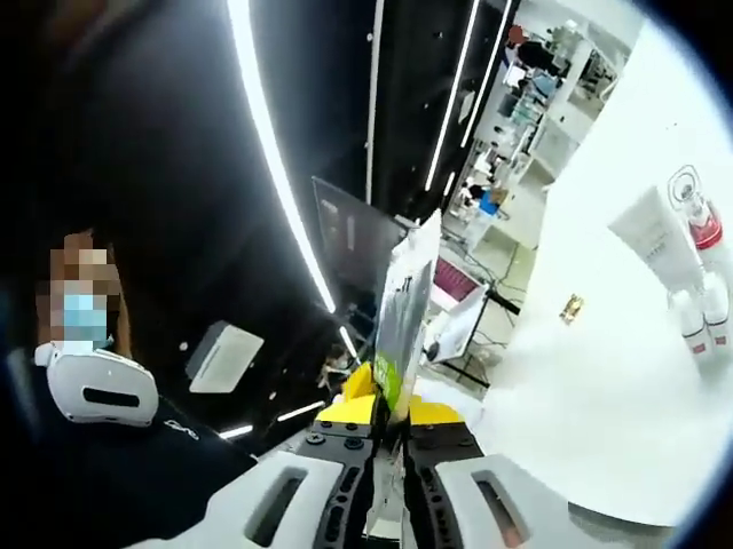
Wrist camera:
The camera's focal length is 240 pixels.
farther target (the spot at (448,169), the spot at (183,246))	the spot at (448,169)
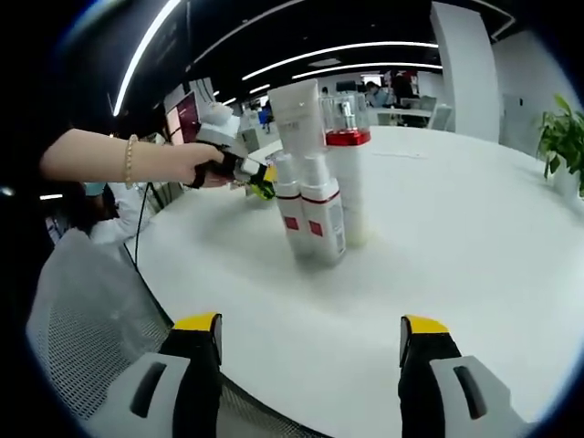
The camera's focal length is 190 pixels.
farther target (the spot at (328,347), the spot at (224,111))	the spot at (224,111)
